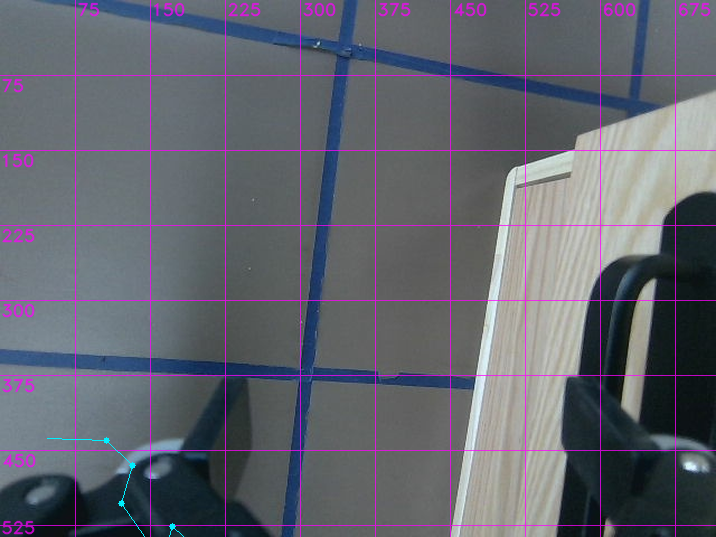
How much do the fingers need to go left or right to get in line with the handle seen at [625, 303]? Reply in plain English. About 2.6 inches to the right, I think.
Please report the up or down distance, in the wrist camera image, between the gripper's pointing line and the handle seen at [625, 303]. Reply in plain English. Go 1.1 inches up.
